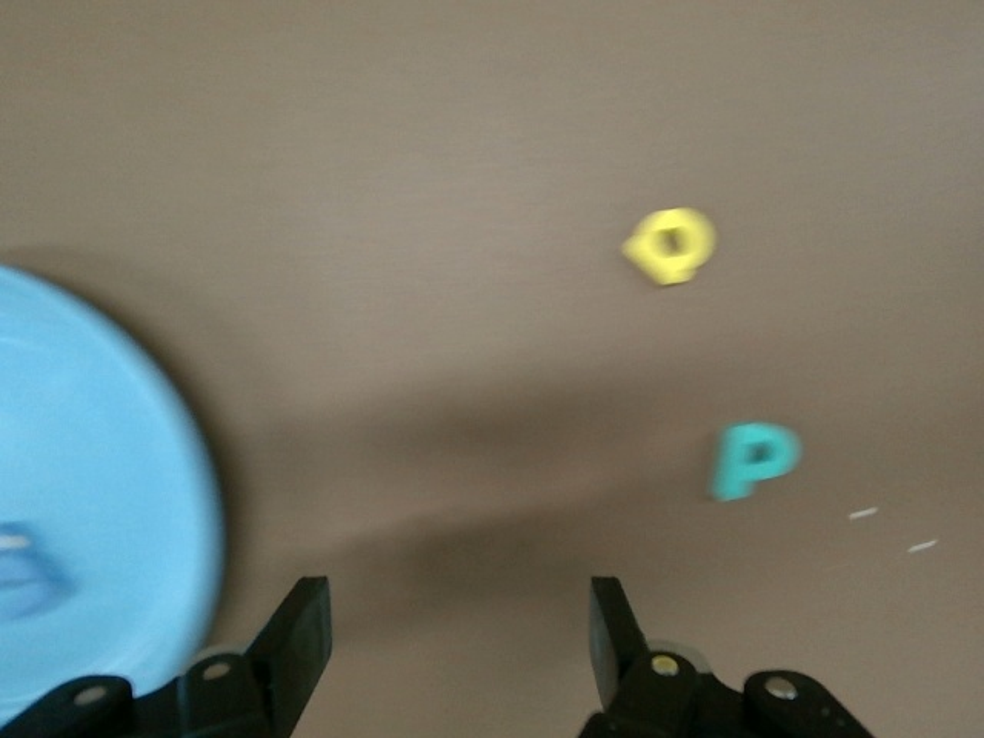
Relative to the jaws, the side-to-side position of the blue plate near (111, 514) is 139 mm left.
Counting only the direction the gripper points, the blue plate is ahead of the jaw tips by 64 mm.
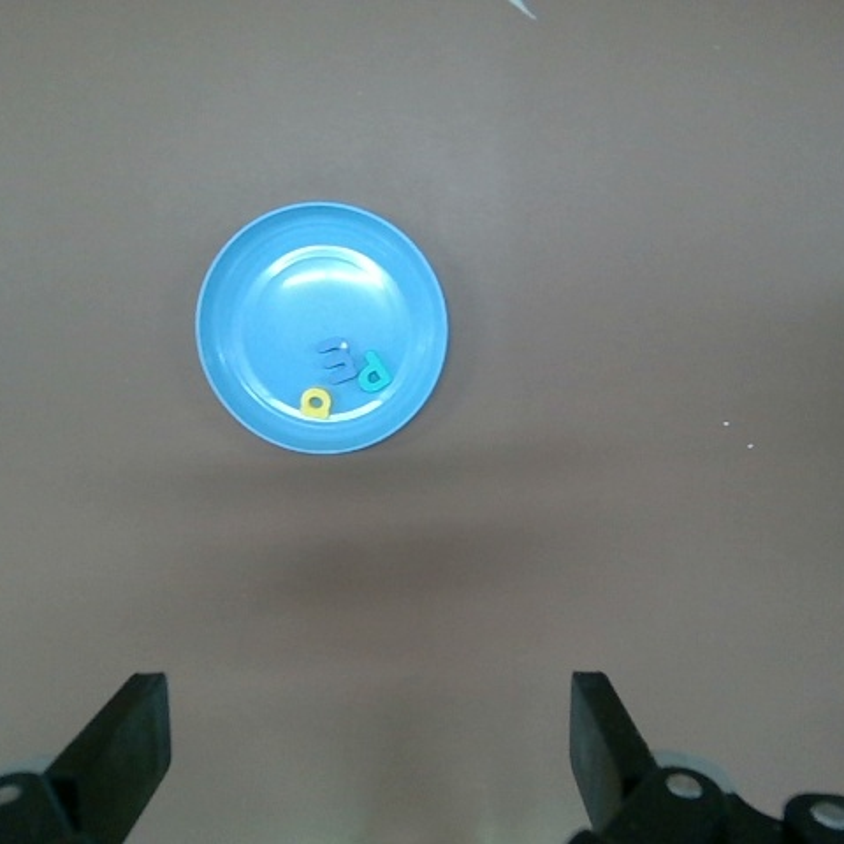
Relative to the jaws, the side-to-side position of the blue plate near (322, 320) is 66 mm left.
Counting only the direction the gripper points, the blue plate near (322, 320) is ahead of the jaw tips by 405 mm.
